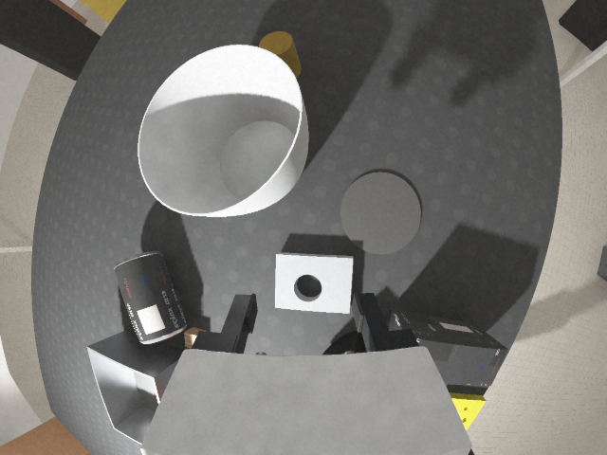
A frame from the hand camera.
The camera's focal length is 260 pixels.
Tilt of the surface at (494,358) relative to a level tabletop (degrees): 0
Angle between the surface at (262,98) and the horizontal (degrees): 78
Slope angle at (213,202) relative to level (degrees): 78
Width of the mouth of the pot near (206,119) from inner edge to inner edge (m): 0.147
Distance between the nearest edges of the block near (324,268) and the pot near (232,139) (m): 0.053
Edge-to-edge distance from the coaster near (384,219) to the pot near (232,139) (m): 0.055
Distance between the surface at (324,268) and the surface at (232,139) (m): 0.198
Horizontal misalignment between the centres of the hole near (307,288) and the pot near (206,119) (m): 0.162
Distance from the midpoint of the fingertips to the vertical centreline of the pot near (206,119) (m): 0.151
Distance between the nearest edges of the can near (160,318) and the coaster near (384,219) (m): 0.231
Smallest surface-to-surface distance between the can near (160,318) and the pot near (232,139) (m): 0.108
